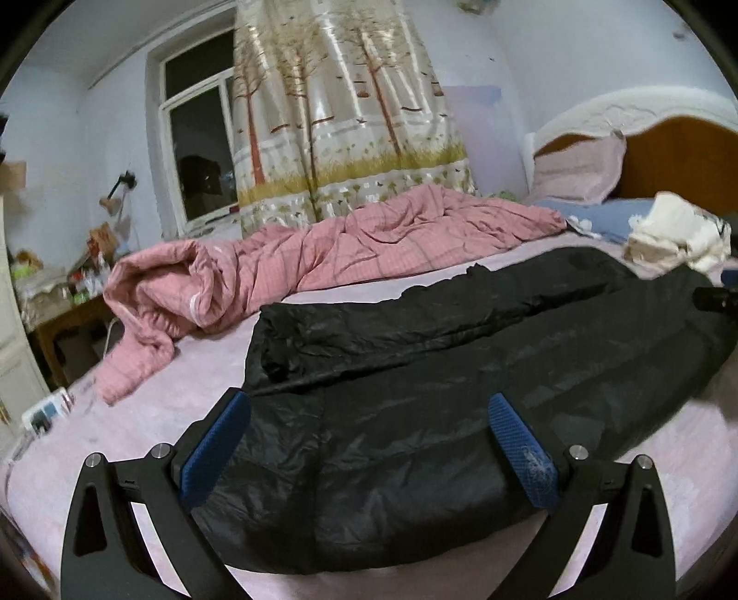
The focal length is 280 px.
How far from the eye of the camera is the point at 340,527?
11.0 cm

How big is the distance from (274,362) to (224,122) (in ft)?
5.78

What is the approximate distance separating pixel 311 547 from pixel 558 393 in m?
0.15

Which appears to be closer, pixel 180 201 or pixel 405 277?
pixel 405 277

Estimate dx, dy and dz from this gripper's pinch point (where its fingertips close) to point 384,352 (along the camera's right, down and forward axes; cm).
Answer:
(1.5, 0.3, 11.1)

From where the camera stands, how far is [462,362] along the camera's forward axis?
18.7 cm

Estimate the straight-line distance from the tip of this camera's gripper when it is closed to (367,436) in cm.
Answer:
4.7

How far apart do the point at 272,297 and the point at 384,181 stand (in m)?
0.83

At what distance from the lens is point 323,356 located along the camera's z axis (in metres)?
0.27

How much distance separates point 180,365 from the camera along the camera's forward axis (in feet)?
1.46

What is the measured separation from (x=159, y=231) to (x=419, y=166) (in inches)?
59.86

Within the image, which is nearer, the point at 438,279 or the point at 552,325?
the point at 552,325

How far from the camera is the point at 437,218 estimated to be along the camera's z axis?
0.82 meters

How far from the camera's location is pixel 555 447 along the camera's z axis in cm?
6.2

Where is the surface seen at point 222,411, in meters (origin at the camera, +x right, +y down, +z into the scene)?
(-0.051, 0.037, 0.086)

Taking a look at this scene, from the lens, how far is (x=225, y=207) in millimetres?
1400

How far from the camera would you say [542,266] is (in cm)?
34.0

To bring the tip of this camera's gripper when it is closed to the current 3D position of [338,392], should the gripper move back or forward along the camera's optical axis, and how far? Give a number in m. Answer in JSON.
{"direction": "forward", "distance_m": 0.077}

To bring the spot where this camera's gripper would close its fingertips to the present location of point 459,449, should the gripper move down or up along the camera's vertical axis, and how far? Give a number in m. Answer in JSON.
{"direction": "down", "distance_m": 0.036}

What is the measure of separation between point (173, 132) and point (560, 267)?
83.73 inches

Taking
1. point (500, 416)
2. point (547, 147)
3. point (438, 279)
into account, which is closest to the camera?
point (500, 416)

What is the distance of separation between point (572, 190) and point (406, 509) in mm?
1093

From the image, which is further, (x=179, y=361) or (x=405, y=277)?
(x=405, y=277)

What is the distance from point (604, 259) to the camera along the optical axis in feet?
0.99

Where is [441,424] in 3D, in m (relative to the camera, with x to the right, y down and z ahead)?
(0.041, 0.064, 0.144)

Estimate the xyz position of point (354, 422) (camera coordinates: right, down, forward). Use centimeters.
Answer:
(-0.8, 7.3, 17.0)

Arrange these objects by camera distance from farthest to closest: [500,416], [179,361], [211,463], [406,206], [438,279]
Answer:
[406,206], [438,279], [179,361], [500,416], [211,463]
